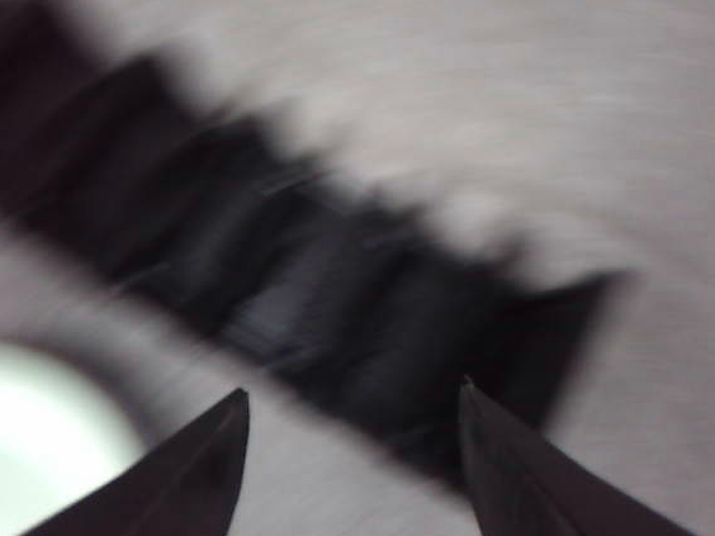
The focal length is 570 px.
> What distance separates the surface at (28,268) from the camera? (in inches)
12.4 inches.
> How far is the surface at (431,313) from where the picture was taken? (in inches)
12.5 inches.
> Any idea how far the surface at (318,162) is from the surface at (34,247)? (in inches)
6.6 inches.
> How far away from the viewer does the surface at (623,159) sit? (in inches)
14.1 inches.
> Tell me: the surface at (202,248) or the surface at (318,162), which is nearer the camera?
The surface at (202,248).
